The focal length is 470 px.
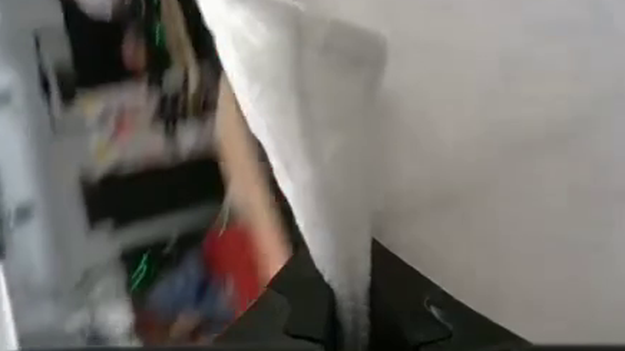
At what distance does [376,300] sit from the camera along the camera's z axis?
75 mm

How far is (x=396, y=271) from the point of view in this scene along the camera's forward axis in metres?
0.082

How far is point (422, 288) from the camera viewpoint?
0.247 feet

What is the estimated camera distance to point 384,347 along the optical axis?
0.071 m

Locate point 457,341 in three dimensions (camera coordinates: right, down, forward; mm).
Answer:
(18, 21, 59)

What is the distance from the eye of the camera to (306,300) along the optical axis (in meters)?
0.071

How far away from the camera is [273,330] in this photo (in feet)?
0.202

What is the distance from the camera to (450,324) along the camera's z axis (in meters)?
0.064

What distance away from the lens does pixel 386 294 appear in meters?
0.074

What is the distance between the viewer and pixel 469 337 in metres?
0.060
